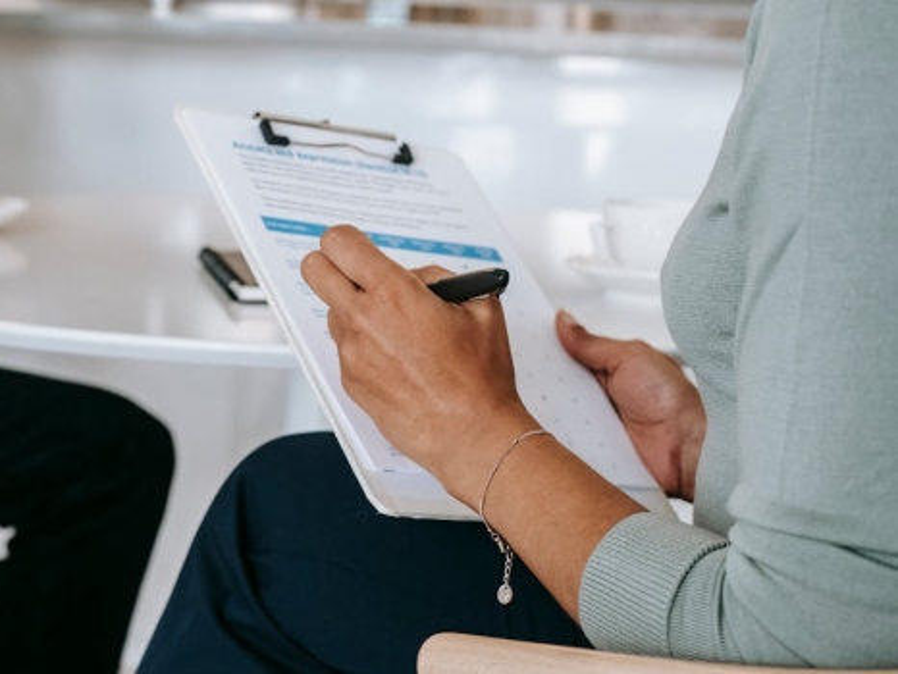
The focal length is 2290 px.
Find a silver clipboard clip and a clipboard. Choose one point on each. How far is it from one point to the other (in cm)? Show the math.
Silver clipboard clip: at (332, 128), depth ≈ 142.1 cm
Clipboard: at (413, 232), depth ≈ 134.2 cm
Gap across the image ≈ 8.0 cm
Depth gap = 142.1 − 134.2 = 7.9 cm
Distance = √(gap across the image² + depth gap²) = √(8.0² + 7.9²) = 11.2 cm
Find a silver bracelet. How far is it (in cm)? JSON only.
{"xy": [490, 530], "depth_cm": 114.7}
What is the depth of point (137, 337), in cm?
135.1
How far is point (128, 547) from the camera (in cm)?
175.7
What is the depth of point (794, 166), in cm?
95.2
